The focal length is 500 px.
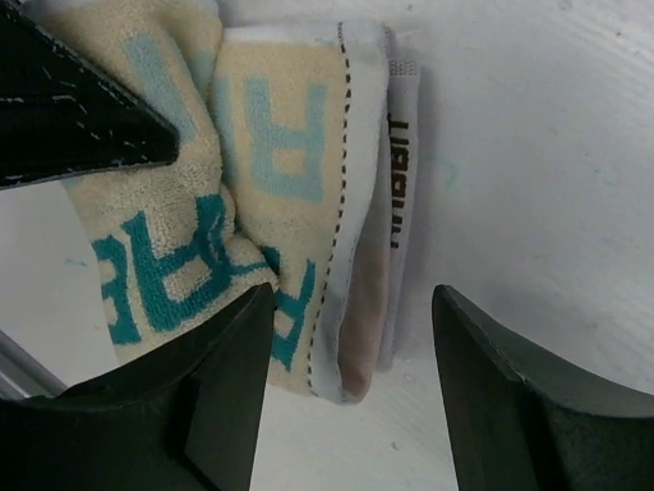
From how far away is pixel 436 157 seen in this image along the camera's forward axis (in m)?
0.17

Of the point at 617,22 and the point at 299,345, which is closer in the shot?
the point at 617,22

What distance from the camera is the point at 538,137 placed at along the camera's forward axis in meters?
0.16

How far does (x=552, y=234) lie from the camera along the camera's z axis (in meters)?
0.16

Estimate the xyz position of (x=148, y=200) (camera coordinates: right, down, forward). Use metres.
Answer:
(-0.059, -0.015, 0.171)

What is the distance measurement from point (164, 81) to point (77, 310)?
0.16 meters

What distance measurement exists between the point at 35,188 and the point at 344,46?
186mm

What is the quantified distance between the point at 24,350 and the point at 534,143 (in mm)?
304

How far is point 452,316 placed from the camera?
11.7 centimetres

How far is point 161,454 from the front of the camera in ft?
0.22

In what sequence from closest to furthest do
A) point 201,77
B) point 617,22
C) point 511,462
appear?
point 511,462, point 617,22, point 201,77

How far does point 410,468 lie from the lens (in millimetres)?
216

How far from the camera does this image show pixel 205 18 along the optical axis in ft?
0.57

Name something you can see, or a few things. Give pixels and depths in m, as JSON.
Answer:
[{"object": "label", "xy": [400, 178], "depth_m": 0.169}]

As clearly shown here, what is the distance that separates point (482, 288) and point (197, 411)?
4.95 inches

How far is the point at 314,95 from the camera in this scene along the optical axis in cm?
16.8

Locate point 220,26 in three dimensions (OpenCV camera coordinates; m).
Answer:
(-0.038, -0.078, 0.179)

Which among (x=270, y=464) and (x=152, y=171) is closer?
(x=152, y=171)
